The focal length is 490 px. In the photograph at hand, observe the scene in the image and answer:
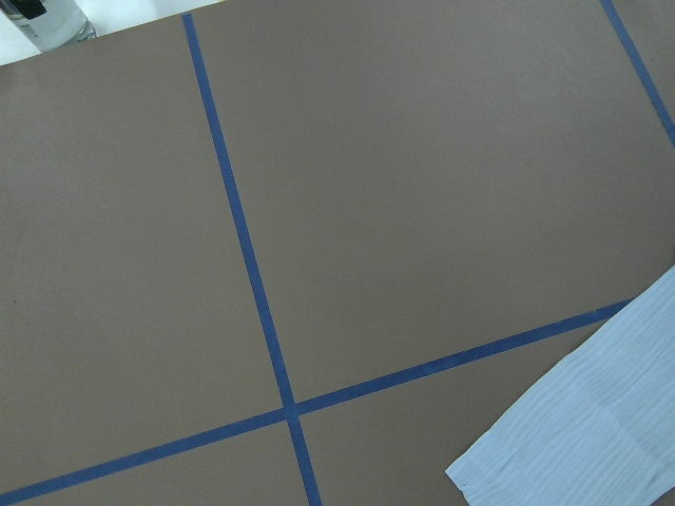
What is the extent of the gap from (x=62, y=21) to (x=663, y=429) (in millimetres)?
711

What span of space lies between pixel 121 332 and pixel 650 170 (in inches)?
19.24

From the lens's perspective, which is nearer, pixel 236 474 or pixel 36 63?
pixel 236 474

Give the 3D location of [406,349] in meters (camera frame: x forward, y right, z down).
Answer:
(0.412, 0.058, 0.079)

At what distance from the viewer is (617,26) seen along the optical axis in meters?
0.472

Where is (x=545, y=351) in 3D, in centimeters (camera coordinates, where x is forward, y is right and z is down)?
(40.7, 17.3, 7.9)

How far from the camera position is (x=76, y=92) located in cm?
47.8

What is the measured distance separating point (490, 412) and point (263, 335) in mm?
198

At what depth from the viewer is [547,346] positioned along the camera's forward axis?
1.340 ft

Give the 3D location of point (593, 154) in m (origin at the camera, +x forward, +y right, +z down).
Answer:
(0.444, 0.231, -0.092)

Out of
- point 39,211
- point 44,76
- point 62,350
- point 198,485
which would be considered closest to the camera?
point 198,485

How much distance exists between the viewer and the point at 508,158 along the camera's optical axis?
0.446 m

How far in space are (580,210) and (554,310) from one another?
9.4 cm

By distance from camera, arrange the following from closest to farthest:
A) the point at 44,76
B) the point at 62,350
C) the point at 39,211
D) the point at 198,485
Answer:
the point at 198,485
the point at 62,350
the point at 39,211
the point at 44,76

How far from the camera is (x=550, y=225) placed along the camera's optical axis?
0.431 m

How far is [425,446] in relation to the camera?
0.395 meters

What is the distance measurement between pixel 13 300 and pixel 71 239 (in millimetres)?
72

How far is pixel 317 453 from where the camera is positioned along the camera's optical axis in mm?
397

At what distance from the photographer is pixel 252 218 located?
44.2 centimetres

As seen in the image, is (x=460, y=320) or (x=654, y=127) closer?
(x=460, y=320)

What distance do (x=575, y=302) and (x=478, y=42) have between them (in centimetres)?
26.0

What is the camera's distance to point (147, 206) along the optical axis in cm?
44.9

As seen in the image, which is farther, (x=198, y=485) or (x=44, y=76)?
(x=44, y=76)
